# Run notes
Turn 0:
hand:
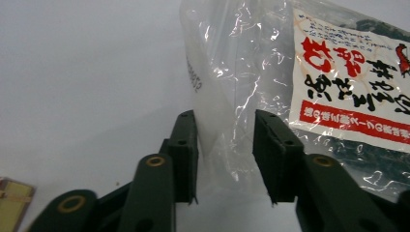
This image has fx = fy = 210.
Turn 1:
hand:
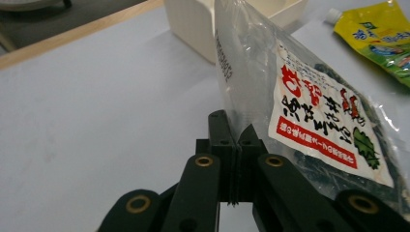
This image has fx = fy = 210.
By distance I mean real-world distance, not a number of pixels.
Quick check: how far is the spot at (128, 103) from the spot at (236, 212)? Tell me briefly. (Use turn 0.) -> Somewhere around 84 mm.
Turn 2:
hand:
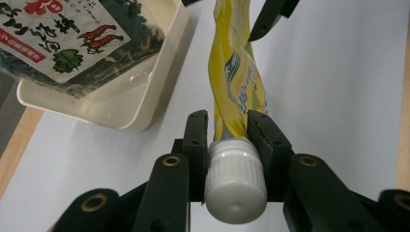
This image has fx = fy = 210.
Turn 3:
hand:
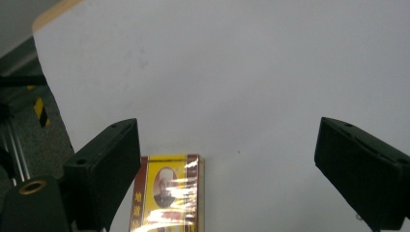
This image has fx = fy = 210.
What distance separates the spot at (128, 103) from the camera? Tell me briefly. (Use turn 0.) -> Around 121 mm.
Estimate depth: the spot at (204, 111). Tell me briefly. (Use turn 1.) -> It's roughly 262 mm from the lens.
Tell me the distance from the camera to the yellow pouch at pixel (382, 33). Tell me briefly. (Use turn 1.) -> It's roughly 354 mm from the lens.
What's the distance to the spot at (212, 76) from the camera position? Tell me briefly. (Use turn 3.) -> The depth is 237 mm.
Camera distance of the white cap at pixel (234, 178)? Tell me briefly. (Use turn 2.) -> Close to 72 mm.
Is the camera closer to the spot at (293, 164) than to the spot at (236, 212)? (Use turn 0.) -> Yes.
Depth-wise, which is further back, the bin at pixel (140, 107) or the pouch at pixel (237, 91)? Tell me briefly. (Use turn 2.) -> The bin lies farther out.
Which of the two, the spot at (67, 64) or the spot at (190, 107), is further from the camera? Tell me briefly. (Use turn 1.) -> It's the spot at (67, 64).
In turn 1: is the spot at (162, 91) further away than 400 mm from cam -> No.
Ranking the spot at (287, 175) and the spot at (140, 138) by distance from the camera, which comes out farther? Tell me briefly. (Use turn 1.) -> It's the spot at (140, 138).
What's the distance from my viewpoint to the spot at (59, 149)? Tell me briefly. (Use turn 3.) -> That's 1013 mm.
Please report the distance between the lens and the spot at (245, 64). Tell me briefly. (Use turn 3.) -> It's about 233 mm away.
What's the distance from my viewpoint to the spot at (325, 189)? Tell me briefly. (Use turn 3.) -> Depth: 175 mm.
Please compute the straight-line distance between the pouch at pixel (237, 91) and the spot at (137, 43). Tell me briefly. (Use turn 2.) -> Around 197 mm, point to point.
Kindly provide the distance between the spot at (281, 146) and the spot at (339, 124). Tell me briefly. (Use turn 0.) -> It comes to 88 mm.
